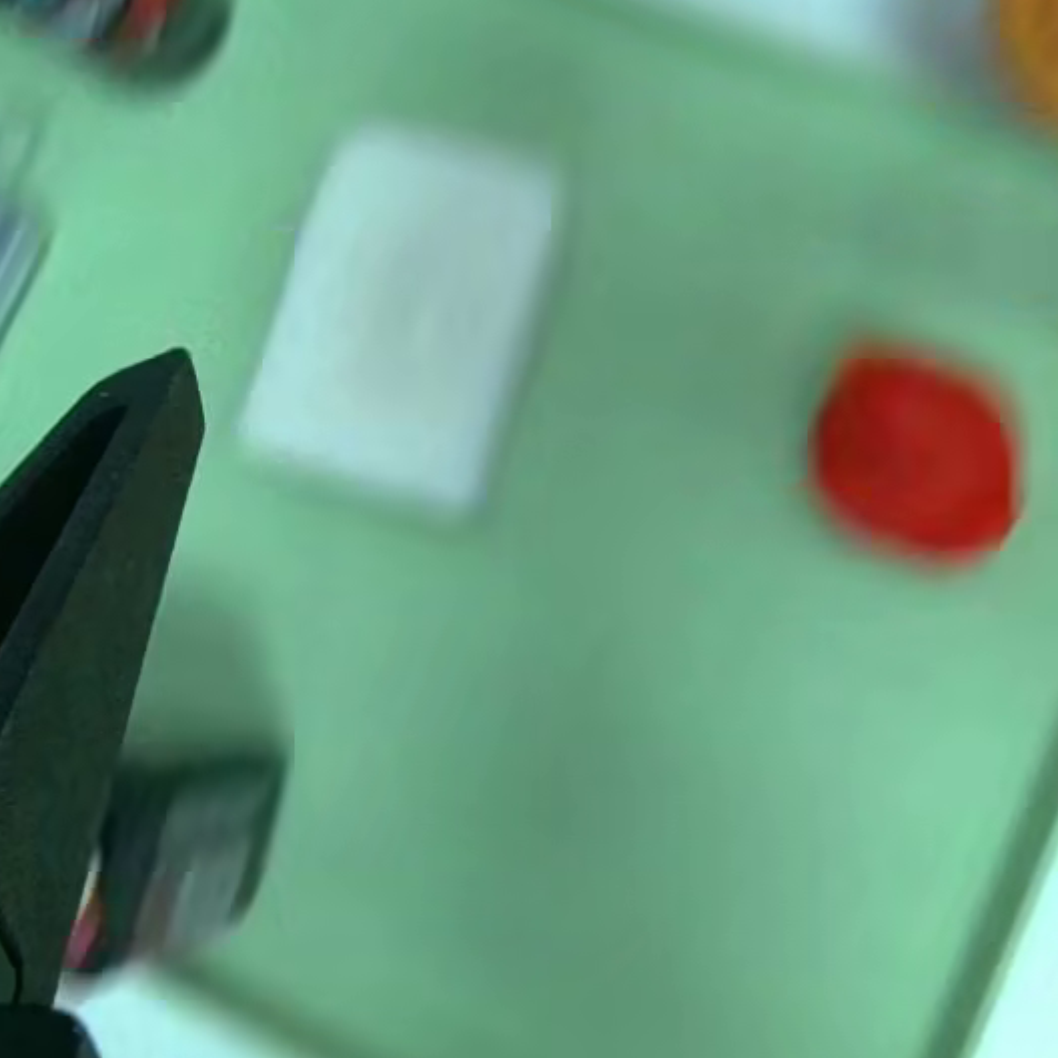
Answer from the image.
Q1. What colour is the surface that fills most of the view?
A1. It is a light green.

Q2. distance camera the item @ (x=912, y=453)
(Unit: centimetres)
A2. 27.9 cm

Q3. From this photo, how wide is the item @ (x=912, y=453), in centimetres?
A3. 4.8 cm

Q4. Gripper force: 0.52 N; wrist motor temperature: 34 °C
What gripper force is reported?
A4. 0.52 N

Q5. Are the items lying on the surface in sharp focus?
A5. No, they are quite blurry.

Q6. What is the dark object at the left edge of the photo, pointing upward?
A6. It looks like a black pointed finger of the gripper.

